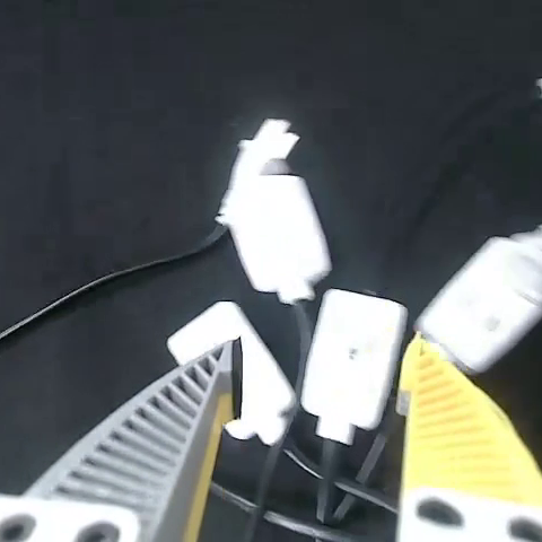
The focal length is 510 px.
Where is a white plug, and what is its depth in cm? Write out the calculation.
Position in the image: (360, 328)
Edges: (335, 439), (366, 296)
Size in the image = sqrt((366 - 335)**2 + (439 - 296)**2) = 146 px
Actual size ~ 5.5 cm
Depth = focal length * actual size / size in the image = 510 * 5.5 / 146 = 19.2 cm
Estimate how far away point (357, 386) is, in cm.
19.0
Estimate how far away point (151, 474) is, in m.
0.084
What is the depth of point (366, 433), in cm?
20.1
